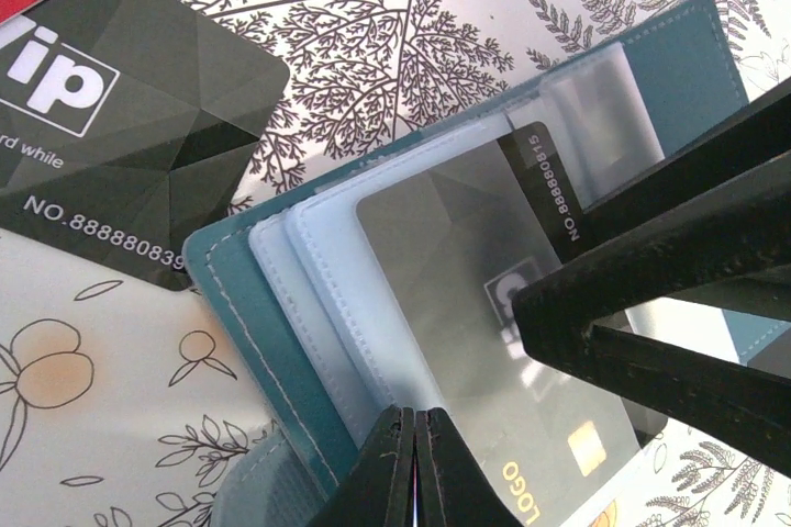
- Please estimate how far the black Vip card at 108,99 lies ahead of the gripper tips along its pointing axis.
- 0.020 m forward.
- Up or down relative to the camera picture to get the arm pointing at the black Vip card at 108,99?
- It's up.
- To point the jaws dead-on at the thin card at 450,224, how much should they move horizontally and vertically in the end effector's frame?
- Move 0.007 m right and 0.036 m up.
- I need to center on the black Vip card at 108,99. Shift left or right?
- Left.
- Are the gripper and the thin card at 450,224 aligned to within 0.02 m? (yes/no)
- No.
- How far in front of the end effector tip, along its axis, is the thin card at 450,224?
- That'd be 0.024 m.
